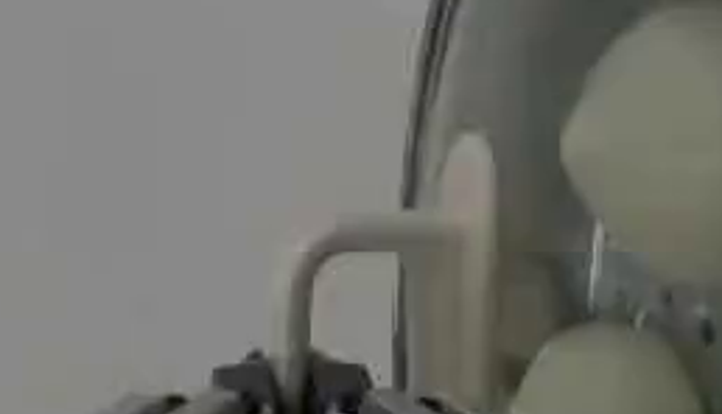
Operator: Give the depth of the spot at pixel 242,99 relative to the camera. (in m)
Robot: 0.492 meters.
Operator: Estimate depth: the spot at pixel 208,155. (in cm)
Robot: 48.8 centimeters.
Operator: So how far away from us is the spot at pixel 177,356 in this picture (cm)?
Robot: 49.3 centimeters.
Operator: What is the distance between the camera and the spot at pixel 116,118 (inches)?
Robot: 18.8 inches.
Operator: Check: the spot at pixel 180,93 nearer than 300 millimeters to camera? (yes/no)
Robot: No.
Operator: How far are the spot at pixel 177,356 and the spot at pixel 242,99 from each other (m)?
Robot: 0.142 meters.
